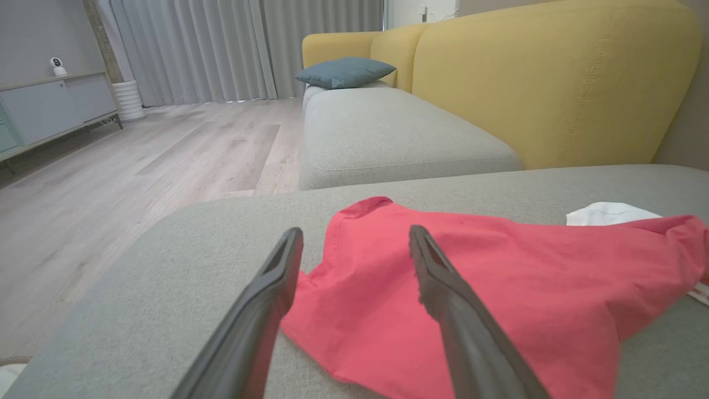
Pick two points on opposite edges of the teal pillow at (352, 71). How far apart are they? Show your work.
Physical size ~ 64.9 cm
Edge pixels: (295, 76), (395, 69)
Size in pixels = sqrt((395 - 295)**2 + (76 - 69)**2) = 100 px
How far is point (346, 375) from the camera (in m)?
0.18
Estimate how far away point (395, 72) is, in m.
1.76
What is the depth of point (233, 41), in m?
3.12
